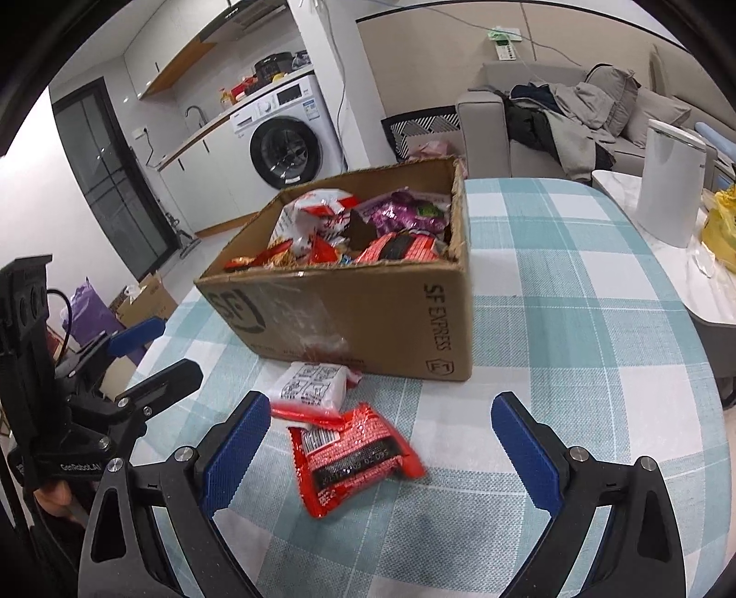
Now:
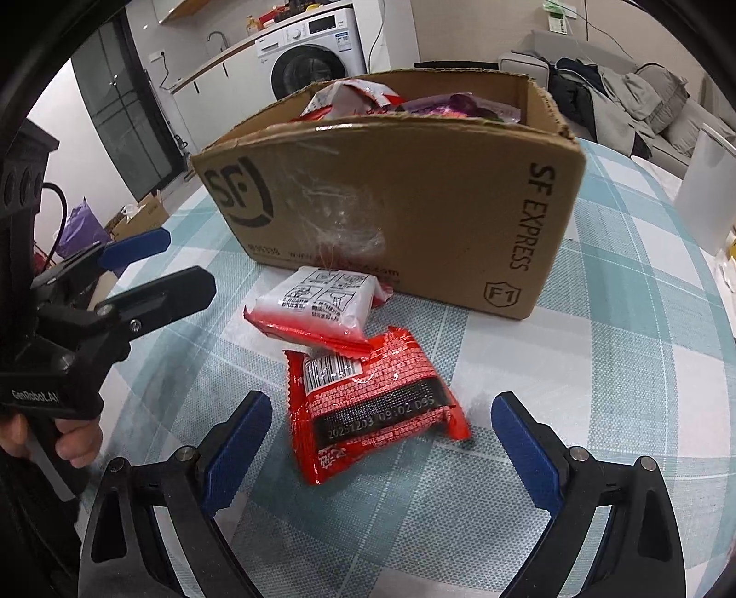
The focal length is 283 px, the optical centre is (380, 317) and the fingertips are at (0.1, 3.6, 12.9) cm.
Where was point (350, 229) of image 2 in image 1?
[321, 336]
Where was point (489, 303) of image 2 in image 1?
[434, 373]
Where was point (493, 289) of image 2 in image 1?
[432, 364]
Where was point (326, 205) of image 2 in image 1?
[301, 322]
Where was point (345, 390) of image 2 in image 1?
[329, 451]
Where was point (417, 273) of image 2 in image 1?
[376, 359]
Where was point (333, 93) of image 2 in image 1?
[295, 213]
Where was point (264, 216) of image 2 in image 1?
[259, 326]
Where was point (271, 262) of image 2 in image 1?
[270, 356]
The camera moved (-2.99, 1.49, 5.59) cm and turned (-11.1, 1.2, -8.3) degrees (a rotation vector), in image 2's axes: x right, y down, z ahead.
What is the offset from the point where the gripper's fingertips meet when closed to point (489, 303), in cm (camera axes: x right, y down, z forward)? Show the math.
In image 1: (434, 373)
Lens distortion: small
With the camera's turn undone = (434, 373) rotated by (11.1, -1.2, 8.3) degrees = (422, 324)
Parallax in x = 422 - 489 = -67 px
Pixels from centre = 422 - 380 = 42 px
Depth = (focal length · move right - pixels from centre · move ahead) / parallax = (283 · (-2.99) - 42 · 5.59) / (-67) = (-846.17 - 234.78) / (-67) = -1080.95 / (-67) = 16.1 cm
Right of the camera ≈ 6.5 cm
Down from the camera ≈ -0.9 cm
From the fingertips = (right, down, depth) - fingertips = (6.5, -0.9, 16.1) - (0.1, 3.6, 12.9) = (6.4, -4.5, 3.2) cm
If I closed now, would that point be between the fingertips? no
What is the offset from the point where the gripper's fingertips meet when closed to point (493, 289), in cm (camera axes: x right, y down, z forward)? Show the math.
In image 1: (432, 364)
Lens distortion: too large to triangulate
Depth by eye ≈ 14.3 cm
Right of the camera ≈ 6.1 cm
Down from the camera ≈ -1.5 cm
From the fingertips = (right, down, depth) - fingertips = (6.1, -1.5, 14.3) - (0.1, 3.6, 12.9) = (6.0, -5.1, 1.4) cm
If I closed now, would that point be between the fingertips? no
